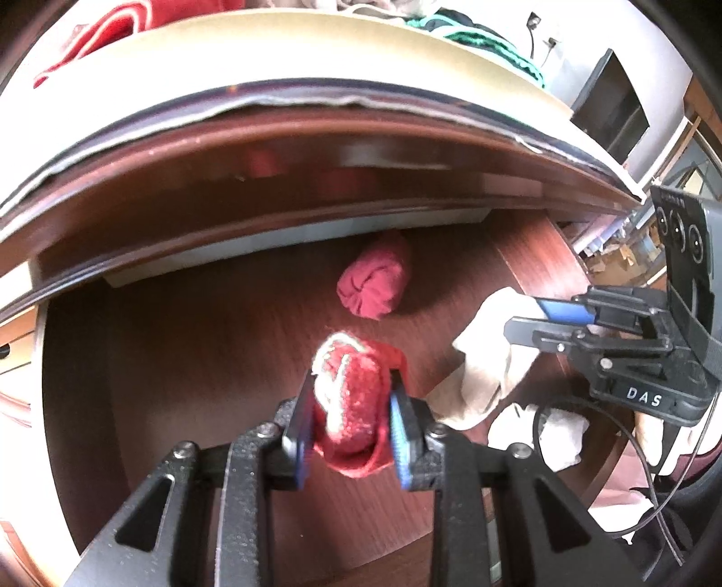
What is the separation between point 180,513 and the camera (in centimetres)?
4.2

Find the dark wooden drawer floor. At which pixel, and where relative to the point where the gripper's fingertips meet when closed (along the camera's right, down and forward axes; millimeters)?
(203, 342), offset (-95, -13, 28)

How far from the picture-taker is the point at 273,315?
0.176m

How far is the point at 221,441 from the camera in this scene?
134 millimetres

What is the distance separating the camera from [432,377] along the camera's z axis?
179 millimetres

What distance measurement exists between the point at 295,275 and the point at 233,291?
0.045 m

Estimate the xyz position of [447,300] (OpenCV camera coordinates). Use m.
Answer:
(0.075, -0.007, 0.212)

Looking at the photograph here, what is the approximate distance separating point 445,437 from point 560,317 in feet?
0.338

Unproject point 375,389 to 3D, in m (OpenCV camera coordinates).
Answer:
(0.008, 0.028, 0.094)

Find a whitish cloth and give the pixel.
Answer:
(558, 433)

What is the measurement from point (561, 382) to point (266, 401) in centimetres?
25.4

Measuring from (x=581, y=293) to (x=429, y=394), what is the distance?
0.530 feet

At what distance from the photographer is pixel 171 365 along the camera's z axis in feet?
0.478

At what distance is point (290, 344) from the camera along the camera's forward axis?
6.69 inches

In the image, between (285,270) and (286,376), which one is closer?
(286,376)

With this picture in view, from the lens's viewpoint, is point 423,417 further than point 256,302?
No

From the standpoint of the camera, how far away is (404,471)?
0.068 metres

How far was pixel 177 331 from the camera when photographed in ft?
0.515

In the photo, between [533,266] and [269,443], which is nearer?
[269,443]
